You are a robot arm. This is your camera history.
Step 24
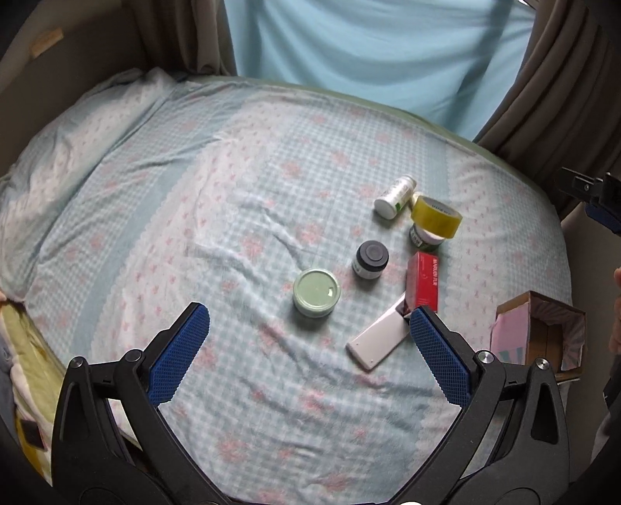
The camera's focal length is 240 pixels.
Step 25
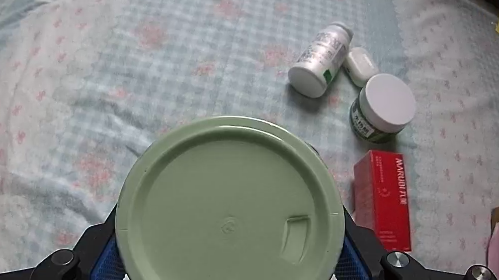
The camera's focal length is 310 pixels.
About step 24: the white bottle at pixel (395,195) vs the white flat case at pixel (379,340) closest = The white flat case.
